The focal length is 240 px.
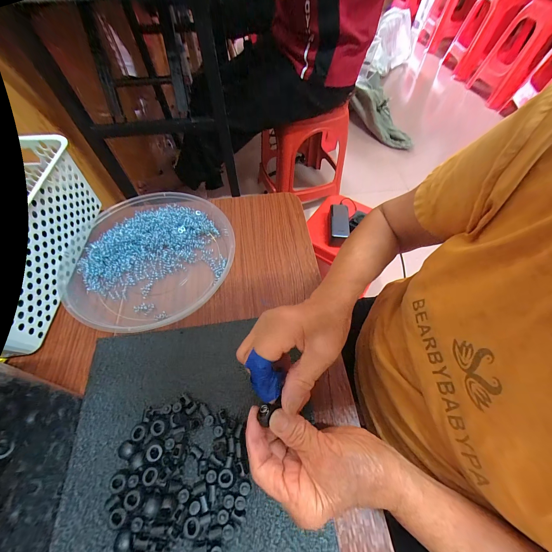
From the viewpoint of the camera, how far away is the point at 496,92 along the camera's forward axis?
5.279 feet

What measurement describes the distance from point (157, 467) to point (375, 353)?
27.2cm

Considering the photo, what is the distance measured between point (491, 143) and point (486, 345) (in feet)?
0.562

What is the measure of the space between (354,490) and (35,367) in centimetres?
37.0

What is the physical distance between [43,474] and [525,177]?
1.534ft

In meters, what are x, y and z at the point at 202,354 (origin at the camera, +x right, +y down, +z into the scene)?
(-0.090, 0.096, 0.294)

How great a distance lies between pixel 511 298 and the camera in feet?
0.608

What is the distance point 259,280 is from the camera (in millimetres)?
362

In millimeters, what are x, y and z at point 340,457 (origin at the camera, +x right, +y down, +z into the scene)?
(47, 133, 178)

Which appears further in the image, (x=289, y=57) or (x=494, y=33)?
(x=494, y=33)

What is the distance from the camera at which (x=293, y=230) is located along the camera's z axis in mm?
406

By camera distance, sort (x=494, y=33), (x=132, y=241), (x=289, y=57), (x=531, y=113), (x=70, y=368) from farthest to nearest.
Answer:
(x=494, y=33), (x=289, y=57), (x=132, y=241), (x=70, y=368), (x=531, y=113)

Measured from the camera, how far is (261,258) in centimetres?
38.0

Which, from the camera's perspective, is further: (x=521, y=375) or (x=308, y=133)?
(x=308, y=133)

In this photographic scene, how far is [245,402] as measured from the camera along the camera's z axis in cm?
26.5

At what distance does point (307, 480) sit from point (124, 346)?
249mm

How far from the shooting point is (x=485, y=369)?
20.1 centimetres

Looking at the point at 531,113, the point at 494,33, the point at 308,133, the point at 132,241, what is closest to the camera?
the point at 531,113

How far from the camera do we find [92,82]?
569 mm

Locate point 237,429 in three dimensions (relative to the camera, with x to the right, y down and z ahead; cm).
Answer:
(-3.9, 15.7, 24.7)

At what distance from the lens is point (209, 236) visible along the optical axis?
0.394m

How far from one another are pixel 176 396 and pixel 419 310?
0.286m
